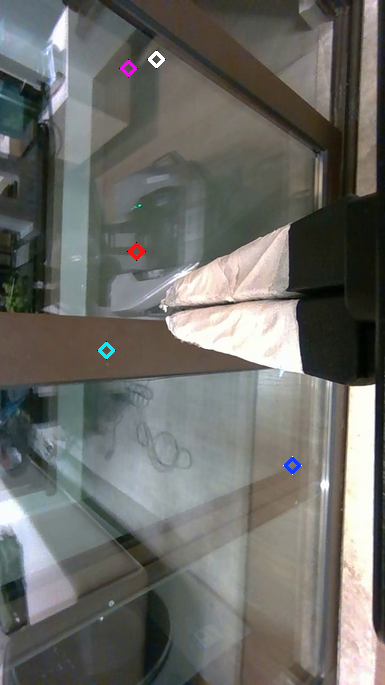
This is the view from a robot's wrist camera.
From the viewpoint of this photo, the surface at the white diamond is 23 inches away.
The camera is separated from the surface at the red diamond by 22 inches.
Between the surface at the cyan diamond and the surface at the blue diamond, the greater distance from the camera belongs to the surface at the blue diamond.
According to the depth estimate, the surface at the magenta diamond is 21 inches from the camera.
